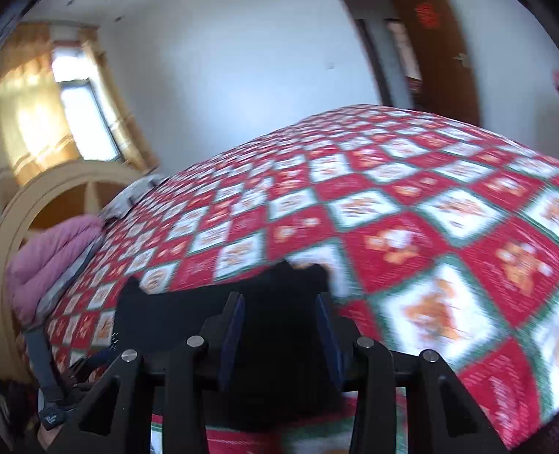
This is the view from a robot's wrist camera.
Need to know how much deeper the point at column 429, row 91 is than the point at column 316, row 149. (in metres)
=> 1.350 meters
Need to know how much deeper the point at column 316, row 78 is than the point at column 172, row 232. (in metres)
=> 1.480 meters
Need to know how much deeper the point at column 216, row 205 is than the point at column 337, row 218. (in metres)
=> 0.295 meters
